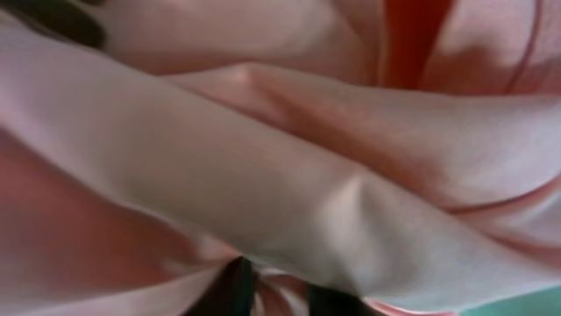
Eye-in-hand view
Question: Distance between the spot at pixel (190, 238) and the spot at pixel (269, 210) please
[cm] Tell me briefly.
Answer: The distance from the spot at pixel (190, 238) to the spot at pixel (269, 210) is 3.8 centimeters.

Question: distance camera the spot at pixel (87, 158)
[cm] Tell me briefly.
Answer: The estimated depth of the spot at pixel (87, 158) from the camera is 8.6 centimeters.

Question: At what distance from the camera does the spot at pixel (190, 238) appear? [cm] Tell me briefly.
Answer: The spot at pixel (190, 238) is at a depth of 10.4 centimeters.

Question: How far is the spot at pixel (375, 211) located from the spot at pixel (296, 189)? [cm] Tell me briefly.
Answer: From the spot at pixel (375, 211) to the spot at pixel (296, 189) it is 2.4 centimeters.

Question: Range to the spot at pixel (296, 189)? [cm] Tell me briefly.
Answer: Measured from the camera, the spot at pixel (296, 189) is 8.3 centimeters away.

